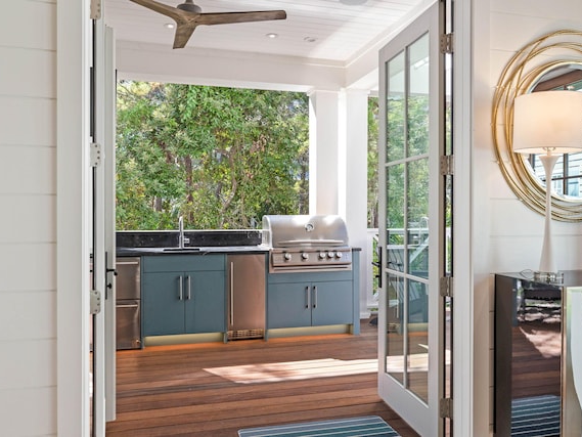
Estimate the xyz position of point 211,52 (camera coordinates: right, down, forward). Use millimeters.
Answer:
(-804, -1672, 5163)

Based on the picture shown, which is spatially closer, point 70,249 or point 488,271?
point 70,249

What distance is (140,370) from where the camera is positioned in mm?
3977

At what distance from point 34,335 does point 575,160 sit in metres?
2.50

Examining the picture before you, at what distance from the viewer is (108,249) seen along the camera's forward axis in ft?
9.31

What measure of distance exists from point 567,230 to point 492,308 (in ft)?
1.82

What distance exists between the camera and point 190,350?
14.9ft

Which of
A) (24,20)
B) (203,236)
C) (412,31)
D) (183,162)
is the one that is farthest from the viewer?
(183,162)

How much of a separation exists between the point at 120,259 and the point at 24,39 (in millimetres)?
2864

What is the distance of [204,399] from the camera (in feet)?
11.0

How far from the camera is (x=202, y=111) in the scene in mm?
7404

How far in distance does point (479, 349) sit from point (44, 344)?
1.82 m

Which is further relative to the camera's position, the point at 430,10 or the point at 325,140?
the point at 325,140

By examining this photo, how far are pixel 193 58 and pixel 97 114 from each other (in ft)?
9.43

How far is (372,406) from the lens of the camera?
3.20 m

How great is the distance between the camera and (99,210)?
249 cm

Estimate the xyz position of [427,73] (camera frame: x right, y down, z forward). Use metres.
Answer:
(0.73, -0.77, 2.70)

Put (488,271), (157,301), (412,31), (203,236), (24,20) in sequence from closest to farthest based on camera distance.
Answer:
(24,20), (488,271), (412,31), (157,301), (203,236)

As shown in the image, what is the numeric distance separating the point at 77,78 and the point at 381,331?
2288 millimetres

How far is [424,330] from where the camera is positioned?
2737mm

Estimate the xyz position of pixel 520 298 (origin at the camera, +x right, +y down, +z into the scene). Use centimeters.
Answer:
(97, 34, 214)

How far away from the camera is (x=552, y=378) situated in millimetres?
2037
